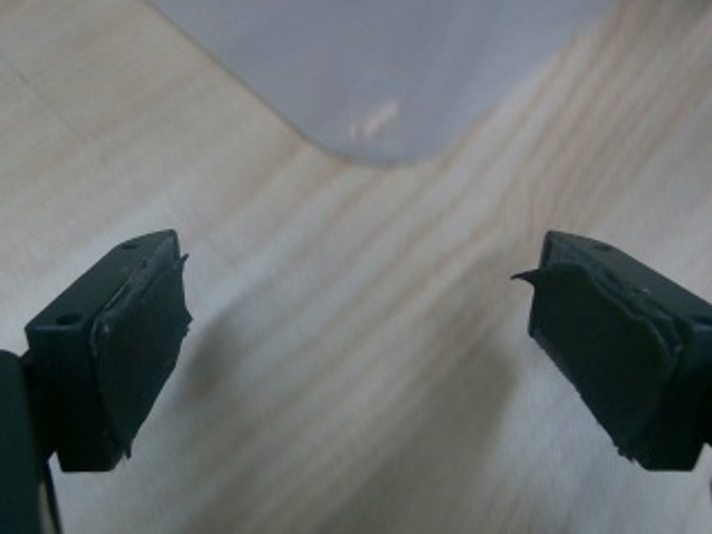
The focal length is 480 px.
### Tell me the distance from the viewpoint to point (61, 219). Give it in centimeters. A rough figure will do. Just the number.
12

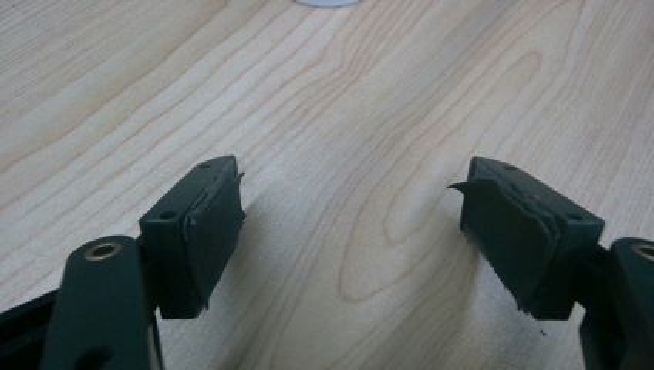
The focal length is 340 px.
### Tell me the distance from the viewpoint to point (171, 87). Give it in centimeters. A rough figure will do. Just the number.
13

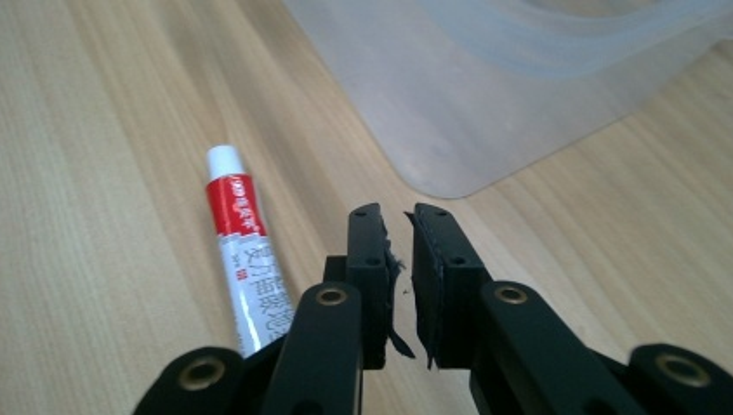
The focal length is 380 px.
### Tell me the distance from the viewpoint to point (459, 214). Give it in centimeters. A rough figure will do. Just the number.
19

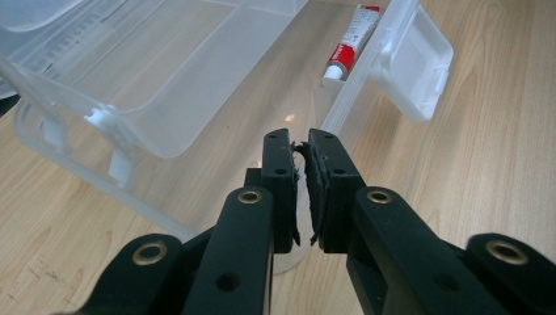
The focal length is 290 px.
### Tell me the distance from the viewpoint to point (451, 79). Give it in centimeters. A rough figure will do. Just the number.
25

